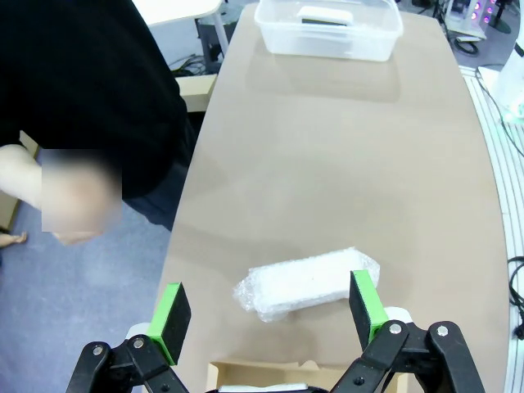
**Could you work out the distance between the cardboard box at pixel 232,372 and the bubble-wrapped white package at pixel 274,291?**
154 mm.

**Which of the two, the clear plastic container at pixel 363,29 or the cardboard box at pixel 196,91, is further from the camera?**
The cardboard box.

